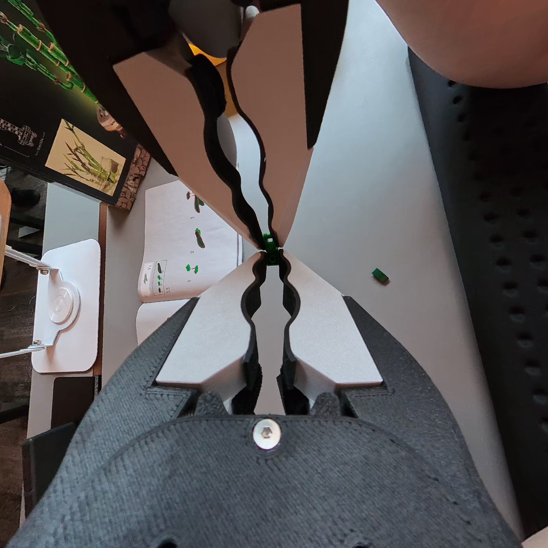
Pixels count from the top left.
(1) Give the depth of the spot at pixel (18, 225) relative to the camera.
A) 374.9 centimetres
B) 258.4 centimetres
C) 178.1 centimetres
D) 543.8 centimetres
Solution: C)
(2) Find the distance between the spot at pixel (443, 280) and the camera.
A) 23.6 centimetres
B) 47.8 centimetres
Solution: A)
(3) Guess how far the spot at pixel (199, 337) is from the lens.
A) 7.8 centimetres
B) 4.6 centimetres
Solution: A)
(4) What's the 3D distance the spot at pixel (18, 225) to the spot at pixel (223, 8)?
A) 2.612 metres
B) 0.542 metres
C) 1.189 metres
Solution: A)
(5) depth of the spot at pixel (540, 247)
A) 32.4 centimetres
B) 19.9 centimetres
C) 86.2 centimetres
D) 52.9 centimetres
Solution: B)
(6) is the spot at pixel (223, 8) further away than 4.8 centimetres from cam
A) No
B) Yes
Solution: B)
